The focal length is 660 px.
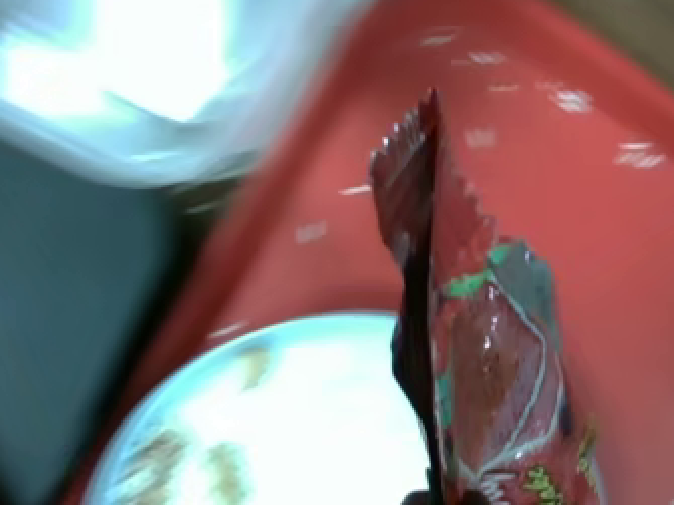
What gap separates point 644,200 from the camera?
23.2 cm

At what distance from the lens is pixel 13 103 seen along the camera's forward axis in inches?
9.69

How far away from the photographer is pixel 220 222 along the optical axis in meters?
0.236

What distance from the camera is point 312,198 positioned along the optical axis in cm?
24.1

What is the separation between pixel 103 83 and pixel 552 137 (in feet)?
0.518

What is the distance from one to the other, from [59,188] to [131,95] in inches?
1.61

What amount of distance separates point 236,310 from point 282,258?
0.083 ft

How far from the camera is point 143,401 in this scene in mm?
240

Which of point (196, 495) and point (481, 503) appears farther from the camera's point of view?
point (196, 495)

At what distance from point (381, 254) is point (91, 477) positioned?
130mm

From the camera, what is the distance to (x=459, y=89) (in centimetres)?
23.4

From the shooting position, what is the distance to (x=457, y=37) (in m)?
0.232

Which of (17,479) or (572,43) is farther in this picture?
(17,479)

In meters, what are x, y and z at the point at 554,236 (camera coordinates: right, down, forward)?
(0.081, -0.006, 0.236)

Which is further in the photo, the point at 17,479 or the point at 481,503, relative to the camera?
the point at 17,479

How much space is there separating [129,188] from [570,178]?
6.19 inches

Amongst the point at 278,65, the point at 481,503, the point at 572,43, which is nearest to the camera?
the point at 481,503

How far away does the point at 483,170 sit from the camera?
0.773ft

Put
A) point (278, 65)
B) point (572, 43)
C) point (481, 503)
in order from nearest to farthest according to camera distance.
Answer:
point (481, 503), point (572, 43), point (278, 65)

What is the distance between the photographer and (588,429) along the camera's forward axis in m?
0.241

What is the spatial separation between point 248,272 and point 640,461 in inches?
6.68

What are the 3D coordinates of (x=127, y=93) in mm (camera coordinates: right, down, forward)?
(-70, -54, 243)

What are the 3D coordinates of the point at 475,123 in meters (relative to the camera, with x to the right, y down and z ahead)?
(0.051, -0.046, 0.234)
